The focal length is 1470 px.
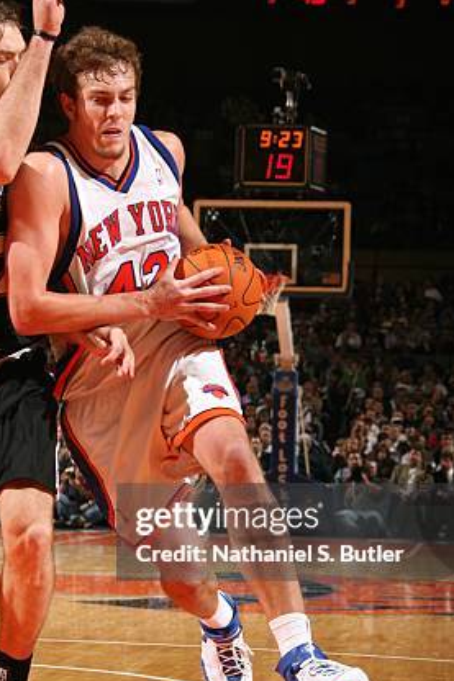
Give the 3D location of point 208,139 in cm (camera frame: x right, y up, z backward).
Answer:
(-28, 310, -2274)

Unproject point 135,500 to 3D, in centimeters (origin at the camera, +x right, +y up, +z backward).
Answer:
(-30, -53, -483)

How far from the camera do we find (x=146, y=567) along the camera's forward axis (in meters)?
12.1

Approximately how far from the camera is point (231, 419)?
4424 mm

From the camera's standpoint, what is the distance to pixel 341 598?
33.9 ft

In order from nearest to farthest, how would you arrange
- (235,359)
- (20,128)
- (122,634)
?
(20,128) < (122,634) < (235,359)

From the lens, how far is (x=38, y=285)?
169 inches

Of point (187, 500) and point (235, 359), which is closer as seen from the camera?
point (187, 500)

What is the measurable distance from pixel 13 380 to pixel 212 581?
0.99 meters

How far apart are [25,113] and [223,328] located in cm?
91

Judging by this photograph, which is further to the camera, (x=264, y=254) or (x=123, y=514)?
(x=264, y=254)

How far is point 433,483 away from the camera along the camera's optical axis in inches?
582

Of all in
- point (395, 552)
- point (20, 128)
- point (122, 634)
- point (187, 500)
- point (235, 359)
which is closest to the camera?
point (20, 128)

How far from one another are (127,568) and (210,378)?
7577 millimetres

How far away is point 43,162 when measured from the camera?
4572 millimetres

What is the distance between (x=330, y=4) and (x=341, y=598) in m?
12.0

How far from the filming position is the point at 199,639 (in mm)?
7848

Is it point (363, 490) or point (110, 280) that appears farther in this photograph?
point (363, 490)

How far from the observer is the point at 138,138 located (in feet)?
15.9

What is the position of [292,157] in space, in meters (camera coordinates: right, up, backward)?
(0.62, 1.73, -13.92)

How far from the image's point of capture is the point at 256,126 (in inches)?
541

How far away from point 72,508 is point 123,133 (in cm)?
1195

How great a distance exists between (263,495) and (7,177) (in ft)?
3.83
